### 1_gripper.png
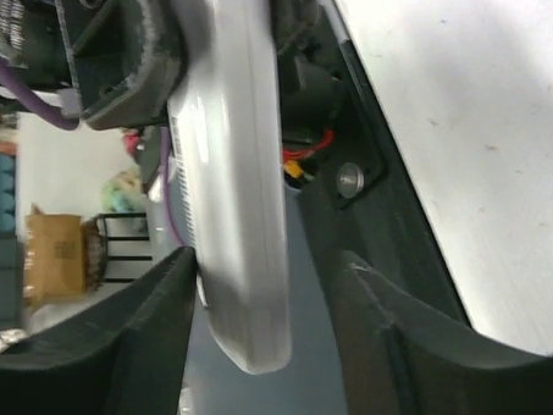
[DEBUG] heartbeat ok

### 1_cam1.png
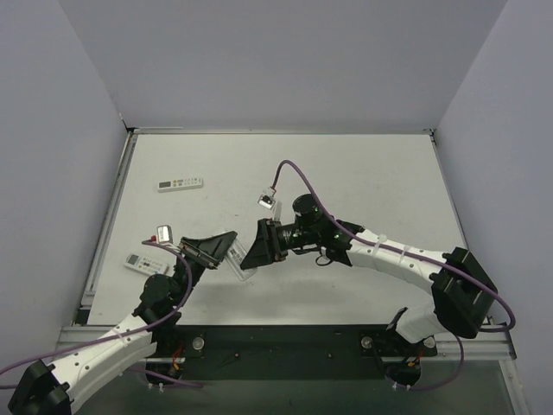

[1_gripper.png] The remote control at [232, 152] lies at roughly 105 millimetres from the camera.
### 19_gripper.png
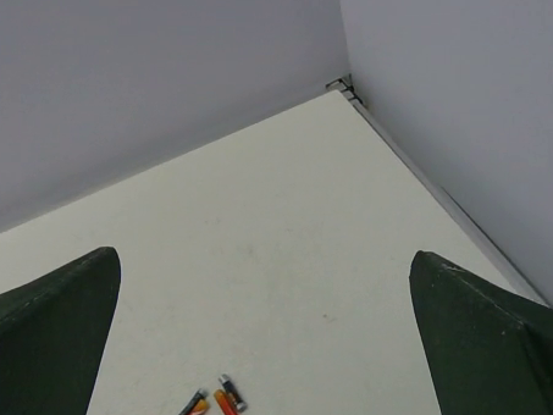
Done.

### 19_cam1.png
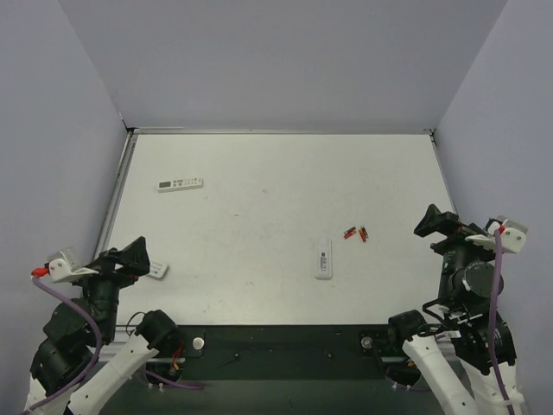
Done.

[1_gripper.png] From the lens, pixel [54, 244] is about 2028 millimetres away.
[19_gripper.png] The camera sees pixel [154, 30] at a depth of 660 millimetres.
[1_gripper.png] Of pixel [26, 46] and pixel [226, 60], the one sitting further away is pixel [26, 46].
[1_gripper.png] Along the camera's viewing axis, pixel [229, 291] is 125 millimetres out.
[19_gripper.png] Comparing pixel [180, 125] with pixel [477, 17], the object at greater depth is pixel [180, 125].
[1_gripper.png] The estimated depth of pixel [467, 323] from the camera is 317 millimetres.
